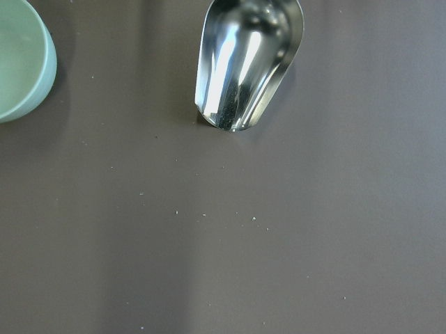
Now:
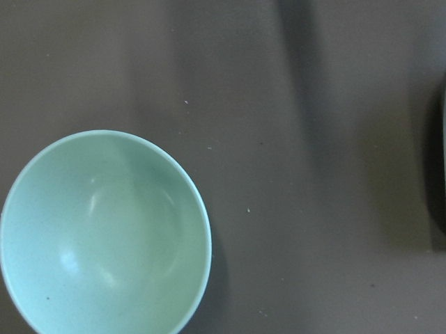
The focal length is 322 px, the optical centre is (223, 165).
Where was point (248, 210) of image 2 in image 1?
[92, 77]
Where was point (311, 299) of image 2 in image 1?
[117, 139]
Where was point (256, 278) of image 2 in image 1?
[86, 120]
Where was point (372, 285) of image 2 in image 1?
[156, 137]
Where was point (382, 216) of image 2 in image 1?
[172, 96]
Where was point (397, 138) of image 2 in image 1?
[193, 52]
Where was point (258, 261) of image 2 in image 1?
[90, 110]
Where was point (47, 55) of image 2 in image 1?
out of view
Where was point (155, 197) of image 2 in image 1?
[33, 55]
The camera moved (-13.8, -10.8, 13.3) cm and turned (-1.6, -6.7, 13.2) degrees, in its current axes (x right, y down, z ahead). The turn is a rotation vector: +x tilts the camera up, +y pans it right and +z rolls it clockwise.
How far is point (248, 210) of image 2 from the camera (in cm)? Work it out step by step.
In image 1: (92, 77)
Lens distortion: small
Without the rotation = (92, 77) rotated by (1.6, 6.7, -13.2) degrees = (116, 98)
Shift in x = 116 - 248 = -132 px
Pixels from centre = 116 - 223 = -107 px
Depth = (focal length · move right - pixels from centre · move ahead) / shift = (322 · (-13.8) - (-107) · 13.3) / (-132) = (-4443.6 - (-1423.1)) / (-132) = -3020.5 / (-132) = 22.9 cm
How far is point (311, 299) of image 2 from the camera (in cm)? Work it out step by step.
In image 1: (117, 139)
Lens distortion: small
Without the rotation = (117, 139) rotated by (1.6, 6.7, -13.2) degrees = (153, 151)
Shift in x = 153 - 311 = -158 px
Pixels from centre = 153 - 223 = -70 px
Depth = (focal length · move right - pixels from centre · move ahead) / shift = (322 · (-13.8) - (-70) · 13.3) / (-158) = (-4443.6 - (-931)) / (-158) = -3512.6 / (-158) = 22.2 cm
